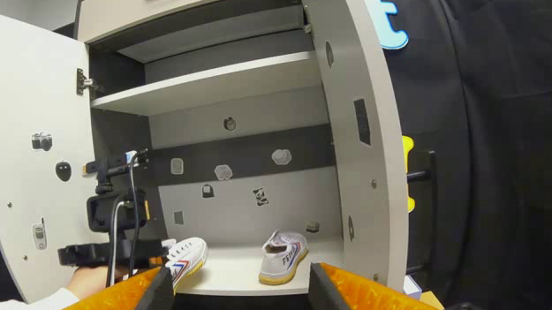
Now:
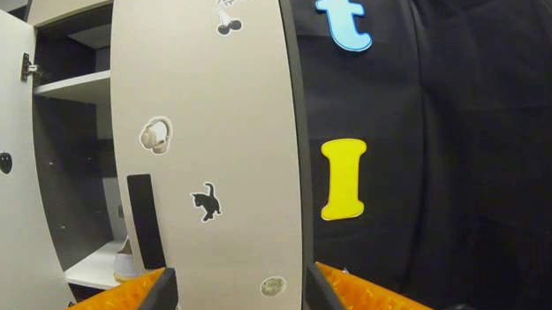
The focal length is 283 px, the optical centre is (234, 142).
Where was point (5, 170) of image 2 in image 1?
[64, 178]
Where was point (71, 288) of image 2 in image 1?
hidden
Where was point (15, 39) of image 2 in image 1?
[67, 55]
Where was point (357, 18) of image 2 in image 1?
[390, 16]
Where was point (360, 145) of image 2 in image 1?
[408, 141]
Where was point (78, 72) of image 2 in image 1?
[130, 85]
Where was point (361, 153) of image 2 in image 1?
[409, 149]
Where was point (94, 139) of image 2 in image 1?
[149, 149]
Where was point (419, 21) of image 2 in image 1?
[450, 14]
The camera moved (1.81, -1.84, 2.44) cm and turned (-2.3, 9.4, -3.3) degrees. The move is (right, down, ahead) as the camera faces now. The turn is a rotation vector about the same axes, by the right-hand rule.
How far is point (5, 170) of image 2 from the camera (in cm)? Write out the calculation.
Same point in image 1: (64, 178)
Lens distortion: too large to triangulate
Depth by eye ~ 37.0 cm
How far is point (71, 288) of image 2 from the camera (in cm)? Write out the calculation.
Same point in image 1: hidden, so can't triangulate
Depth by eye ~ 47.1 cm
